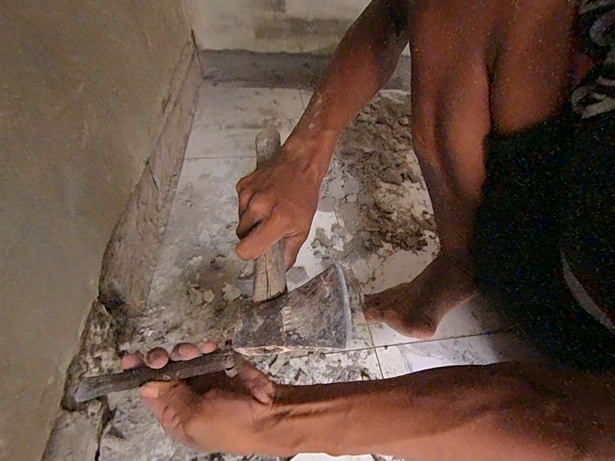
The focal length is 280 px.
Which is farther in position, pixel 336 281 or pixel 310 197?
pixel 310 197

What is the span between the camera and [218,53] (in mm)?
885

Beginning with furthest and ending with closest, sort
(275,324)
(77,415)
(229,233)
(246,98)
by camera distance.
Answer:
(246,98) → (229,233) → (77,415) → (275,324)

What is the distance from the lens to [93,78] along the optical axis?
0.479m

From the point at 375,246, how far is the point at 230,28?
0.788m

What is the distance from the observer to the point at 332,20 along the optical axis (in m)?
0.886

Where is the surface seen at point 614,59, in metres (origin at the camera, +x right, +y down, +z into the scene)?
(0.292, -0.163, 0.269)

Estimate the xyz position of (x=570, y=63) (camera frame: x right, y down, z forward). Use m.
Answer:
(0.263, -0.167, 0.283)

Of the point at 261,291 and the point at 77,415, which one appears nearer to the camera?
the point at 261,291

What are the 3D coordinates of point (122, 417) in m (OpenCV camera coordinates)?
(-0.216, 0.218, 0.330)

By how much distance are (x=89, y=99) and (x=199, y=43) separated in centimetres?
47.2

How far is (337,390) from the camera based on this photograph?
26.3 centimetres

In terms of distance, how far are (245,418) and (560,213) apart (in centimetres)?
40.9

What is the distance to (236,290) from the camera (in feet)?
1.478

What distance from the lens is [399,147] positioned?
771mm

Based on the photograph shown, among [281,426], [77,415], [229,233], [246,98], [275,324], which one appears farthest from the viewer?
[246,98]

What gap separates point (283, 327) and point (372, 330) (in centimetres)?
25.0

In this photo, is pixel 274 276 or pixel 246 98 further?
pixel 246 98

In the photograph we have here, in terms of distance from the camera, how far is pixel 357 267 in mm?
506

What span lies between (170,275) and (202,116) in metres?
0.525

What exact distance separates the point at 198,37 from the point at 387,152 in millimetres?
632

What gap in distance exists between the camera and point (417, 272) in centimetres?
50.6

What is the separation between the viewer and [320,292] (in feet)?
0.732
